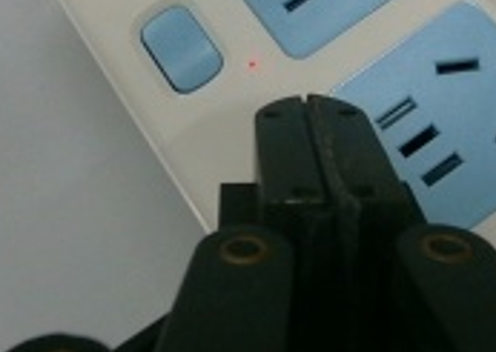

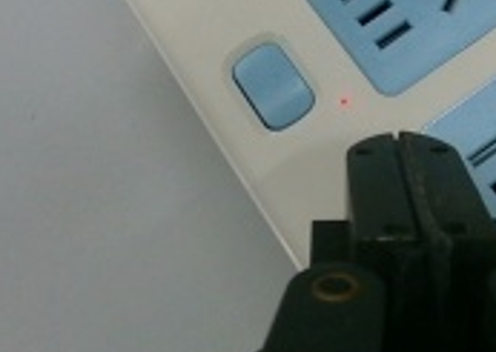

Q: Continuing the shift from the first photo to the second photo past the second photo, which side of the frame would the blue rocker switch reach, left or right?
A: Right.
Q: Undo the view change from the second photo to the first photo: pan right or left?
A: Left.
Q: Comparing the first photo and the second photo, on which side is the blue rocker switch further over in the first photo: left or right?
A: Left.
